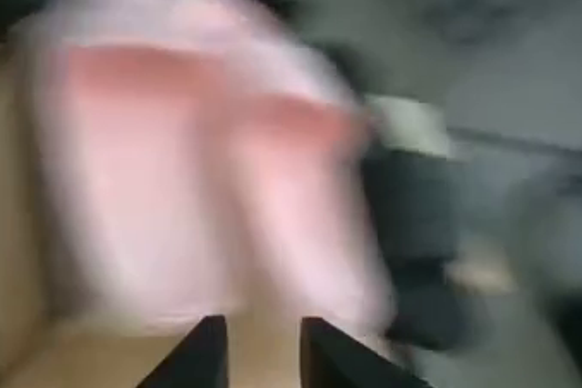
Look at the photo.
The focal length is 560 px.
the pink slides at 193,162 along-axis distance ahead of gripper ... 8.6 inches
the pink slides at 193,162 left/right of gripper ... left
